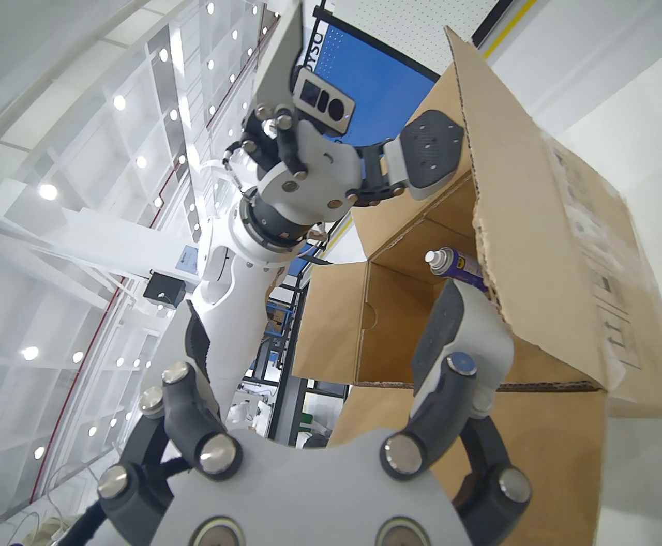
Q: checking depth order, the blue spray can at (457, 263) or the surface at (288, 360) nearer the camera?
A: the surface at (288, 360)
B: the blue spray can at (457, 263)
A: B
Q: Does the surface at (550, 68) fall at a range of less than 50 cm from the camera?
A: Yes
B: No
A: B
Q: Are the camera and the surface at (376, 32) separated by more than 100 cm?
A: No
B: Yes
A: B
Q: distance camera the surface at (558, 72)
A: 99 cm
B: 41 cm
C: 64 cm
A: A
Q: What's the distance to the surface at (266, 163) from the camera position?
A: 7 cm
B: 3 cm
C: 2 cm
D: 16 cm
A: D
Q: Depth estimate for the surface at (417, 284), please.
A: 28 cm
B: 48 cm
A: B
